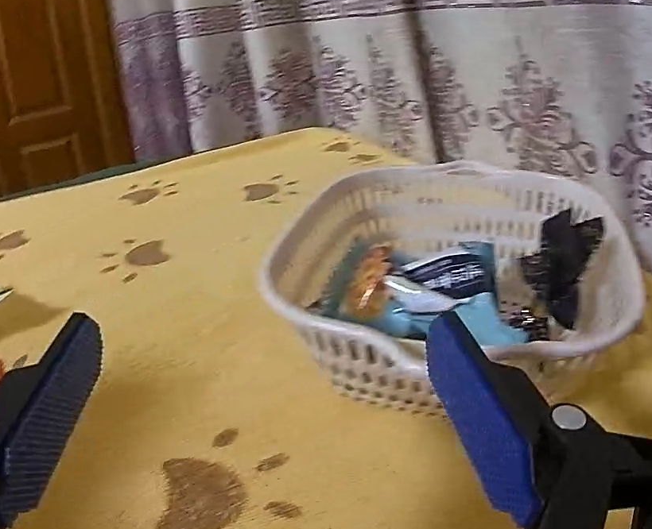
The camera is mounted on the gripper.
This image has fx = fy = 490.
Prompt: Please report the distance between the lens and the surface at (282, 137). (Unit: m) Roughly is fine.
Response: It's 0.62 m away.

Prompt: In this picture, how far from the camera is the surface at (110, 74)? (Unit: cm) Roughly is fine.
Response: 119 cm from the camera.

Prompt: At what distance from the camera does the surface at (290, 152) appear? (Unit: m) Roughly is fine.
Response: I'd estimate 0.59 m.

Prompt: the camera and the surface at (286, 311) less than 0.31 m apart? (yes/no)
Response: Yes.

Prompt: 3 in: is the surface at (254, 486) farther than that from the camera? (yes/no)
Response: Yes.

